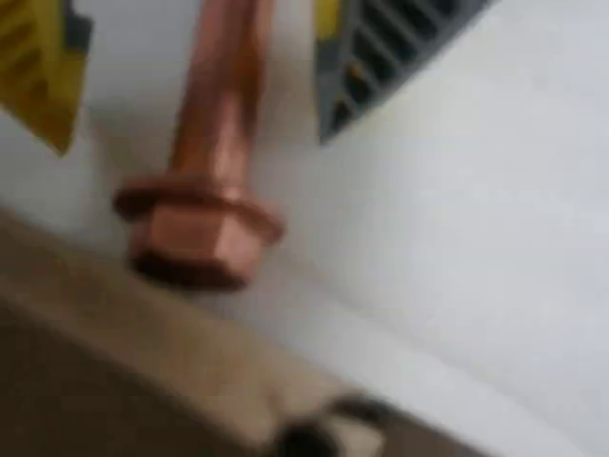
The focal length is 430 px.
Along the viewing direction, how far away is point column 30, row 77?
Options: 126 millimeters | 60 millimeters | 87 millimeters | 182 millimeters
87 millimeters
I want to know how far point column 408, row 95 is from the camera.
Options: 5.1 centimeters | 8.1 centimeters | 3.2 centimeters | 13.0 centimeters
13.0 centimeters
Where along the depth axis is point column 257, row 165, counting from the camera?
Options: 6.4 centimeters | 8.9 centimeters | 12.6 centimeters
12.6 centimeters
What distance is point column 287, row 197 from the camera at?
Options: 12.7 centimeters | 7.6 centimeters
12.7 centimeters
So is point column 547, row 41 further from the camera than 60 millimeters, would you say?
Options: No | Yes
Yes
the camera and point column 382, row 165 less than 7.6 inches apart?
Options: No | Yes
Yes
